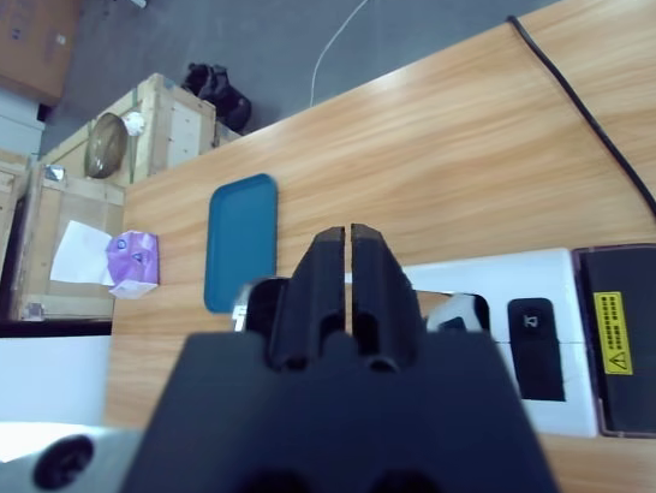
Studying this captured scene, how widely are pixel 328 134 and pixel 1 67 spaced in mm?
4720

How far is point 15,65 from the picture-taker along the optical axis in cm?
364.5

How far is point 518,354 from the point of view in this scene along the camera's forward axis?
0.573 ft

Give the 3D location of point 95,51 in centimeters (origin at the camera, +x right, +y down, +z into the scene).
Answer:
(-224.0, -188.3, 348.3)

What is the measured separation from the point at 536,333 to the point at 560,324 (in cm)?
1.2

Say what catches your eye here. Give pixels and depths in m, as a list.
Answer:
- tray (239, 238): 0.632 m

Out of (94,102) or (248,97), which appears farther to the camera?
(94,102)

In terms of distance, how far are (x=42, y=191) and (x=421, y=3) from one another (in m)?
1.48

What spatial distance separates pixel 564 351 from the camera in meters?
0.17

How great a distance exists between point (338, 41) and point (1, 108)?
172.75 inches

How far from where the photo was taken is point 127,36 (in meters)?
3.07

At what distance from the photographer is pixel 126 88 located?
2894 millimetres

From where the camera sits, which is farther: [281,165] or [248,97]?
[248,97]

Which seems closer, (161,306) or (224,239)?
(224,239)

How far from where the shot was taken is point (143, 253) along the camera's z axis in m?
0.76

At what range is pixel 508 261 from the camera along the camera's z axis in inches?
7.69

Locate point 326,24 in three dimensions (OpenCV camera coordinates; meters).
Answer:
(-0.008, -1.054, 1.701)

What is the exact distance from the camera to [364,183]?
1.655 ft
